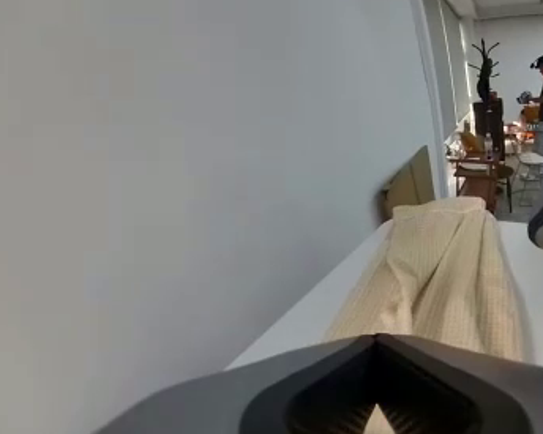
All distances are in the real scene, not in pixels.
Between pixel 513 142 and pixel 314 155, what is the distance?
3716 mm

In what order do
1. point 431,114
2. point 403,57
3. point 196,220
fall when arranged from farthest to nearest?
point 431,114 → point 403,57 → point 196,220

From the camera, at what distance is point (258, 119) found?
44.2 cm

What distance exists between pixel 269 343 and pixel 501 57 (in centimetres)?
493.5

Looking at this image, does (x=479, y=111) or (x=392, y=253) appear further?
(x=479, y=111)

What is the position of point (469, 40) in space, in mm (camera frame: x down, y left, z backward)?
(-3024, -2863, -2424)

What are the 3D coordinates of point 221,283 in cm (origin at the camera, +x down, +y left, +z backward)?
(10.9, 8.6, -41.4)

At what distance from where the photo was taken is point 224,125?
40.5cm

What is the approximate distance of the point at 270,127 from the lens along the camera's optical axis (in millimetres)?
460

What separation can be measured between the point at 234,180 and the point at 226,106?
4.90 inches

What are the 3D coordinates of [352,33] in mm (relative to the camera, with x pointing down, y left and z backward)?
(-559, -197, -596)

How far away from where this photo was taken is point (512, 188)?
1.764 metres

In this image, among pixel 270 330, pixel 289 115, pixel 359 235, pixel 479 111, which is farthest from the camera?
pixel 479 111

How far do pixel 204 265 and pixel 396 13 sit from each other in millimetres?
1220

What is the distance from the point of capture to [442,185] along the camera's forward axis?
4.025 feet

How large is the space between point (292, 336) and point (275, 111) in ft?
1.310

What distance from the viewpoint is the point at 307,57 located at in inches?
19.63

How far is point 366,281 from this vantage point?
0.319 meters

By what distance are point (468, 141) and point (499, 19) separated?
10.176ft

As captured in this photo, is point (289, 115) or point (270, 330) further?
point (289, 115)

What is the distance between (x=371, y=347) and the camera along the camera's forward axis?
88 mm

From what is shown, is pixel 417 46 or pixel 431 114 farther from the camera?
pixel 431 114

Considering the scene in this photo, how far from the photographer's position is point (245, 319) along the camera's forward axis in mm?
440
